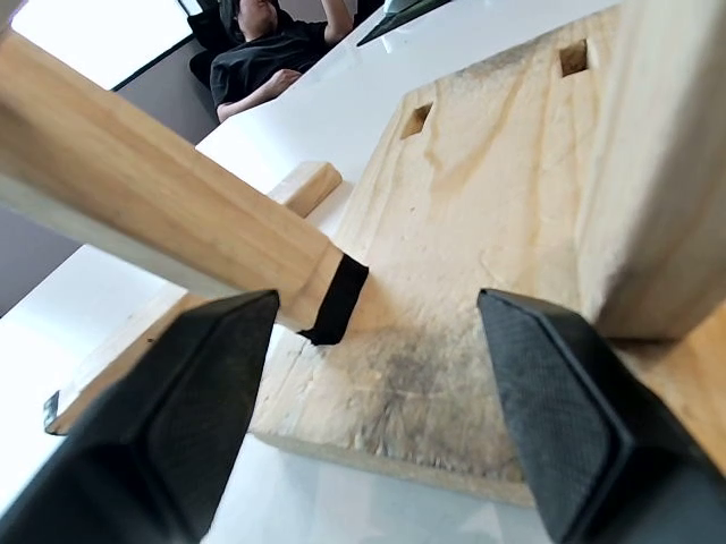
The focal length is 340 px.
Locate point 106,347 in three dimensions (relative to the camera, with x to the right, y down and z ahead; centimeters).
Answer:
(-17.1, 3.9, 22.5)

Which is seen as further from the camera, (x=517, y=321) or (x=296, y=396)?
(x=296, y=396)

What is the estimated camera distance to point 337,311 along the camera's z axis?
0.423ft

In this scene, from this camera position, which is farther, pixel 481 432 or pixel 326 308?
pixel 326 308

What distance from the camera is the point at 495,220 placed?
0.125 meters

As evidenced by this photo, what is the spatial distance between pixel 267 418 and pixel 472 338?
0.252ft

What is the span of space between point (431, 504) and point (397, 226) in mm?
107

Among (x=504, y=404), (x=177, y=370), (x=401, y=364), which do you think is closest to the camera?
(x=177, y=370)

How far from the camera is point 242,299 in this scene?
0.276 feet

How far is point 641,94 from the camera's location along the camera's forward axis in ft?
0.199

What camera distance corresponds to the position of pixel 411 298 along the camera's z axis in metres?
0.122

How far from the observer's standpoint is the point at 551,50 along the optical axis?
0.181 m

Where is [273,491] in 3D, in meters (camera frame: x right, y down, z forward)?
(-0.034, 0.073, 0.123)

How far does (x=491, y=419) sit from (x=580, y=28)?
21.0cm

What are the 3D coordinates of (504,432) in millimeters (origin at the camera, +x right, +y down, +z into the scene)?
(33, 35, 83)

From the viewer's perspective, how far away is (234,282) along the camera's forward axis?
0.108 meters

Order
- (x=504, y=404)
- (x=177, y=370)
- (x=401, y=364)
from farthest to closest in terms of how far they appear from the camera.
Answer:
1. (x=401, y=364)
2. (x=504, y=404)
3. (x=177, y=370)

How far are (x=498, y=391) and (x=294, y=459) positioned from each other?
0.267 feet

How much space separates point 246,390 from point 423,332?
0.056 metres

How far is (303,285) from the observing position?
0.399ft

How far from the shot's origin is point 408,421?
0.095 m

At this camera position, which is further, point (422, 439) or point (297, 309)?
point (297, 309)

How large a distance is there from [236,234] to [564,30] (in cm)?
21.4
